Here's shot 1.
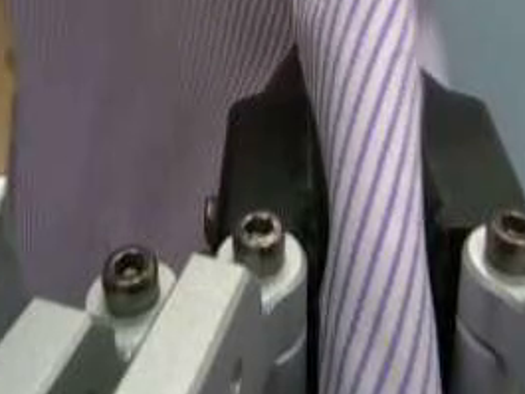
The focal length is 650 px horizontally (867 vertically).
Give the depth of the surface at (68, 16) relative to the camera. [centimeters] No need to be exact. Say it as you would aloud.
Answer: Eighteen centimetres.
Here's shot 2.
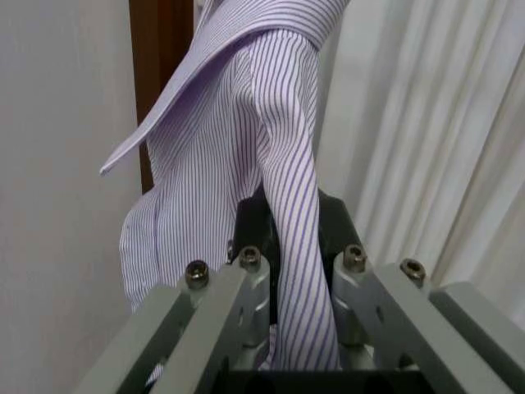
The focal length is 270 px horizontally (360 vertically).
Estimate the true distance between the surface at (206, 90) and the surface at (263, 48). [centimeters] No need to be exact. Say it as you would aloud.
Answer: Four centimetres.
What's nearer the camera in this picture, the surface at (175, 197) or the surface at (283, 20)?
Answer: The surface at (283, 20).
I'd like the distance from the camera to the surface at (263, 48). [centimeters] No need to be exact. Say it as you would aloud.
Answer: Twelve centimetres.
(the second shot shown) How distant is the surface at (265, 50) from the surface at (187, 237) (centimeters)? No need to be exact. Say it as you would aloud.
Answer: Ten centimetres.
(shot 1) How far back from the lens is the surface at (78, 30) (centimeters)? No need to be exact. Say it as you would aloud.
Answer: Eighteen centimetres.
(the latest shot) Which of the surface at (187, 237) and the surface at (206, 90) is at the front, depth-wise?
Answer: The surface at (206, 90).
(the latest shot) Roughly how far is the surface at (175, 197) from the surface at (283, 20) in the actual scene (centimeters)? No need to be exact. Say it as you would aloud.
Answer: Ten centimetres.
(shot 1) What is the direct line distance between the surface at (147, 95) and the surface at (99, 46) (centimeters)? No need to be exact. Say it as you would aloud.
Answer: Two centimetres.
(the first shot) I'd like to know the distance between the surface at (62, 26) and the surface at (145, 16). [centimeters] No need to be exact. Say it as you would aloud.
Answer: Three centimetres.
